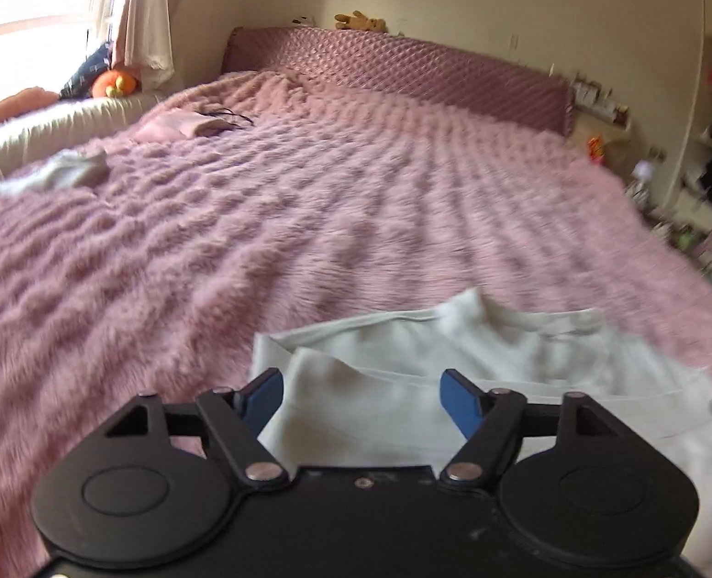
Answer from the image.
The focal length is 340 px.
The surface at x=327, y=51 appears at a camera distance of 4.7 feet.
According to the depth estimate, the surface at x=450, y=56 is 4.6 feet from the camera.
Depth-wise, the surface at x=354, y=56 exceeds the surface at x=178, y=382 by 4.0 feet.
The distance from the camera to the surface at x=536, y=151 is 3.9 feet.
